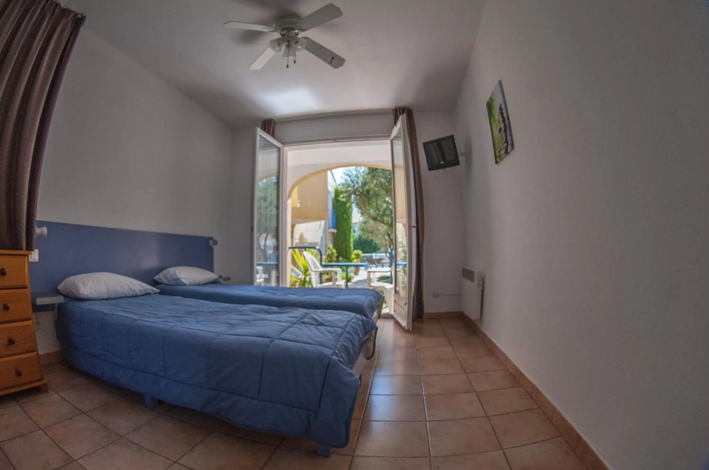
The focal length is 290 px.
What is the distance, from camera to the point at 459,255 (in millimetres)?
3734

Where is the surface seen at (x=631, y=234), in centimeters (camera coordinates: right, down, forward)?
(93, 0, 97)

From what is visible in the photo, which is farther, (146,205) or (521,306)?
(146,205)

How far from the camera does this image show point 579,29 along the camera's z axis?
122 centimetres

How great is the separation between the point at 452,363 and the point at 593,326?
1.25m

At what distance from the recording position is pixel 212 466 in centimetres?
116

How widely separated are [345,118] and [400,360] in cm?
318

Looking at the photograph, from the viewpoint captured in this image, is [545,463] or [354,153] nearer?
[545,463]

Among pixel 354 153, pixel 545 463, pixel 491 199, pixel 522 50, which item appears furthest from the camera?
pixel 354 153

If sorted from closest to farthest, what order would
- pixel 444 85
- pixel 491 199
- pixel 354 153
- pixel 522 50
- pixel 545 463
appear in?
pixel 545 463
pixel 522 50
pixel 491 199
pixel 444 85
pixel 354 153

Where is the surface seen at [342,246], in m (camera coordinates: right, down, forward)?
(-0.44, 0.41, 10.46)

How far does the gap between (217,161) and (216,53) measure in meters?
1.60

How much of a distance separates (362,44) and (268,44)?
0.84 metres

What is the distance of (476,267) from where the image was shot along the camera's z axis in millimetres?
3053

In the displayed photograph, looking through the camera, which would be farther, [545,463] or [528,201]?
[528,201]

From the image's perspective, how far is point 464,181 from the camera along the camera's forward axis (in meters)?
3.60

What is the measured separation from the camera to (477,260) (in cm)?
303

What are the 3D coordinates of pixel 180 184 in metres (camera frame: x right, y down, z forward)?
(-2.05, -0.59, 3.39)

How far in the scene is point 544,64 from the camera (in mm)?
1523

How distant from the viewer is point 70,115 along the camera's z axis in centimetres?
232

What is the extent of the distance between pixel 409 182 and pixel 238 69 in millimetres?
2186

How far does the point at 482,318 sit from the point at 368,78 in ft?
9.08

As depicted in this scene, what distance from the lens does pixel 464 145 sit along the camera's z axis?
135 inches
